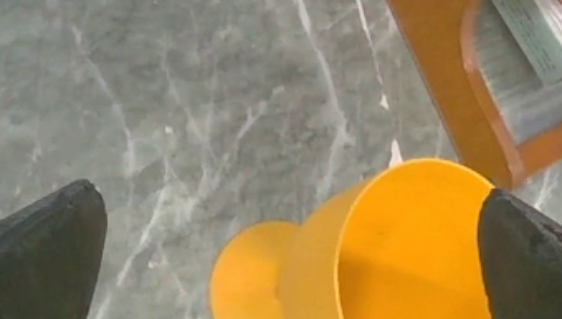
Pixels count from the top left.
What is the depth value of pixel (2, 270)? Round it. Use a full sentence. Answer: The estimated depth of pixel (2, 270) from the camera is 10 cm.
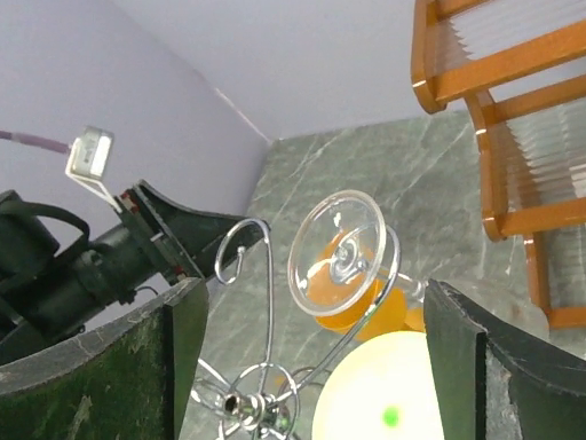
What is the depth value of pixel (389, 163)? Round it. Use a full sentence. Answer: The estimated depth of pixel (389, 163) from the camera is 75 cm.
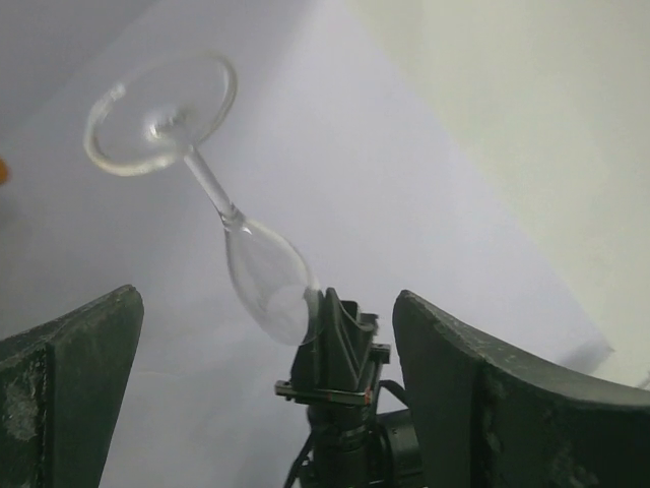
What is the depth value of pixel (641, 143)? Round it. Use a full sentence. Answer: The estimated depth of pixel (641, 143) from the camera is 90 cm.
